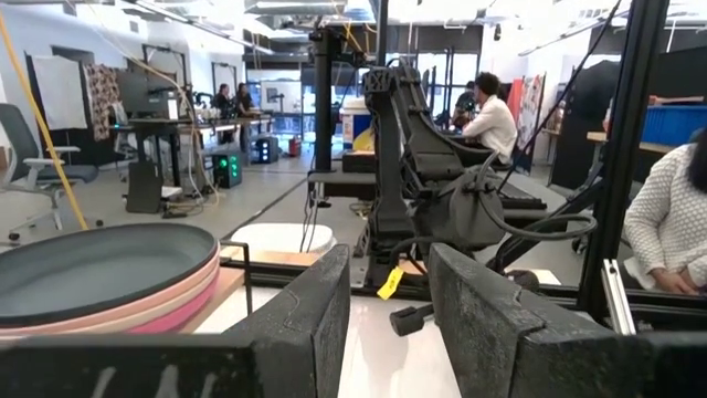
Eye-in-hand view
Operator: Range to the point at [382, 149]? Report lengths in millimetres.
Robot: Roughly 618mm.
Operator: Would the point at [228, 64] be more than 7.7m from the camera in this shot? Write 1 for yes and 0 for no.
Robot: 0
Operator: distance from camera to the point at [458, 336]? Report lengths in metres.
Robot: Roughly 0.082m.
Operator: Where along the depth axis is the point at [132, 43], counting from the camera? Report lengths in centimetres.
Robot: Roughly 481.8cm.
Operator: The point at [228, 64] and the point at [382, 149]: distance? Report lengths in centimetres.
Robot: Roughly 537.5cm.
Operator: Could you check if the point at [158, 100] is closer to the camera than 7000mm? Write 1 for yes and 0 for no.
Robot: 1
